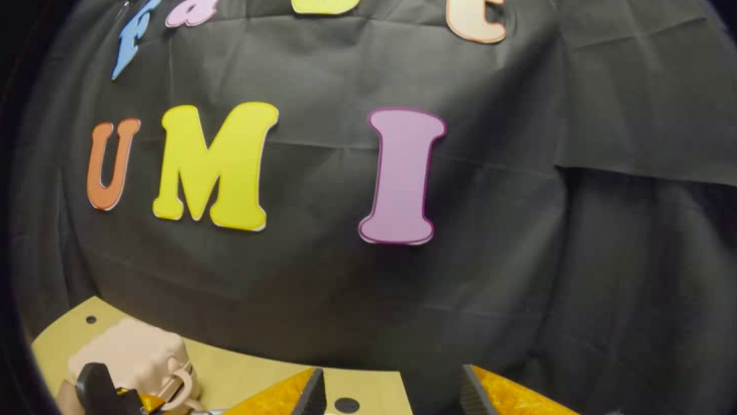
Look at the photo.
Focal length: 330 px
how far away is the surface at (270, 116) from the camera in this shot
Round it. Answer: 71 cm
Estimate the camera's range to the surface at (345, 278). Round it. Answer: 73 cm
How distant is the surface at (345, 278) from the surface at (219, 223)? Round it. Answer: 33 cm
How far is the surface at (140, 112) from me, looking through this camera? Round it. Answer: 69 cm
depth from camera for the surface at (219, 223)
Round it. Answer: 71 cm
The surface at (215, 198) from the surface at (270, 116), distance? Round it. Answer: 25 cm
